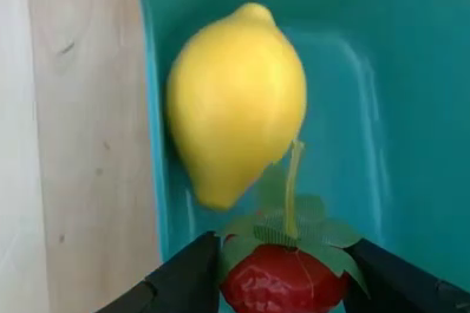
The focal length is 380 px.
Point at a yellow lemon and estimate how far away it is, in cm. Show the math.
Position in the image: (235, 99)
Opposite edges: (173, 142), (301, 68)
Size in pixels = √((301 - 173)² + (142 - 68)²) = 148 px
True size ≈ 4.3 cm
Depth = focal length · true size / size in pixels = 380 · 4.3 / 148 = 11.0 cm
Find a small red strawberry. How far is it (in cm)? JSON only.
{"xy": [280, 298], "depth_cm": 7.9}
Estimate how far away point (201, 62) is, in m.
0.10
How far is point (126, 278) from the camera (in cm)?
12.8
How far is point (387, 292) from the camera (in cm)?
7.6
